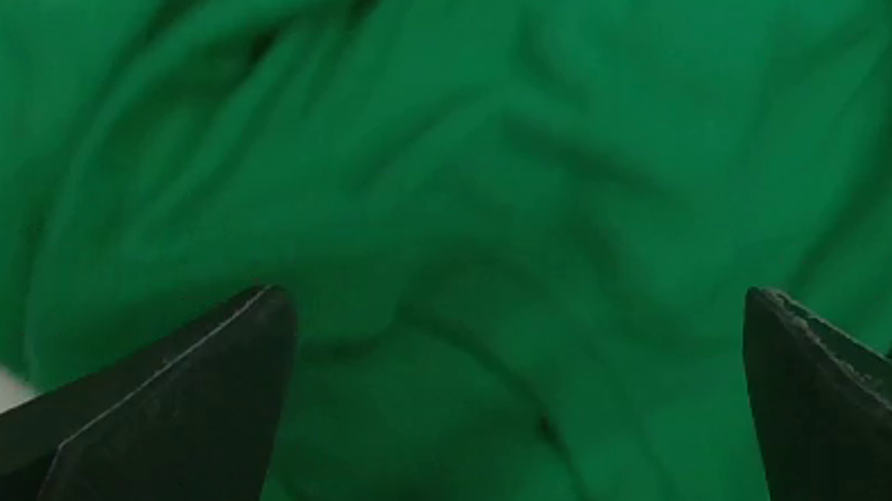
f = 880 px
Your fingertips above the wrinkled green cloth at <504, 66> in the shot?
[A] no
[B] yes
[A]
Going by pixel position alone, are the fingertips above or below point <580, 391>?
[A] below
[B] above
[B]
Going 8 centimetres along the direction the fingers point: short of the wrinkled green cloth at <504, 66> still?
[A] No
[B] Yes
[A]
